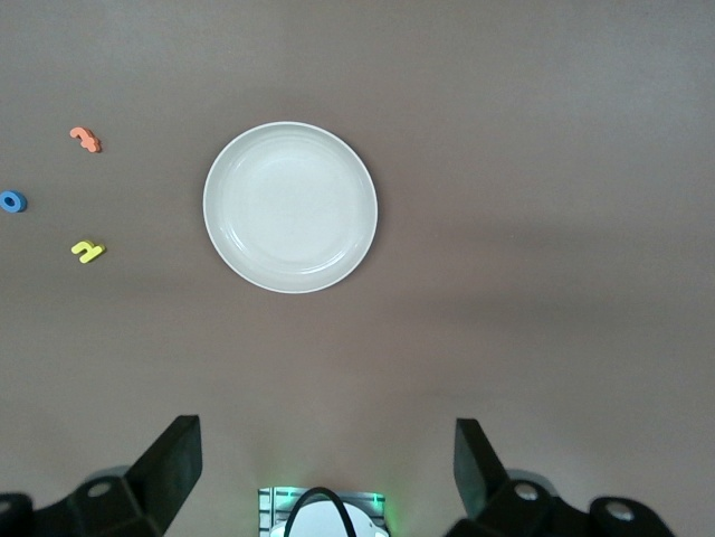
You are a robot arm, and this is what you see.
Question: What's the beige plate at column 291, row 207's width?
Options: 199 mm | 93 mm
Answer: 199 mm

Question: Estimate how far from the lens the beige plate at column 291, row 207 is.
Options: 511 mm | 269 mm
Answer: 511 mm

